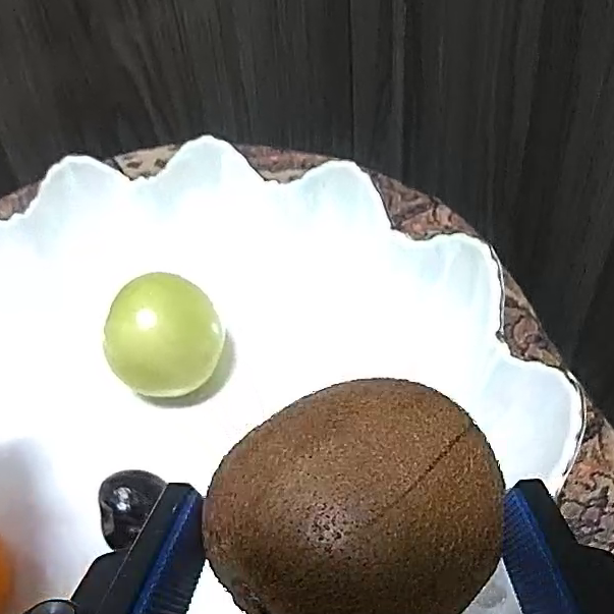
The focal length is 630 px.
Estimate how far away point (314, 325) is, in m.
0.250
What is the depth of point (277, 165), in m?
0.354
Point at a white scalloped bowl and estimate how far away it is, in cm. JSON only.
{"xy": [19, 258], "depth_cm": 24.9}
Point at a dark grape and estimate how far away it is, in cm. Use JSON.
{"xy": [131, 502], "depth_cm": 19.3}
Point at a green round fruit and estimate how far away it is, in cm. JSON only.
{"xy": [164, 336], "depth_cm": 22.0}
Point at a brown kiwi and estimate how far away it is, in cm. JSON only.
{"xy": [355, 527], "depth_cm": 9.8}
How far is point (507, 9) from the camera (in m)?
0.346
